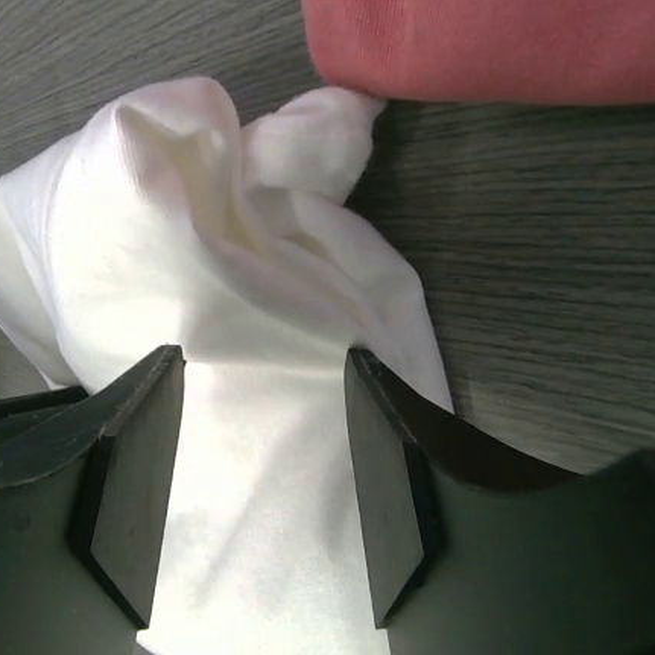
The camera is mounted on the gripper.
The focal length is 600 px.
**If the gripper moves 1 cm in the direction it points, is it still short of the cloth located at <433, 12>, or not? True or false?**
True

**So is the cloth located at <433, 12> left of the fingers, or right of them?**
Right

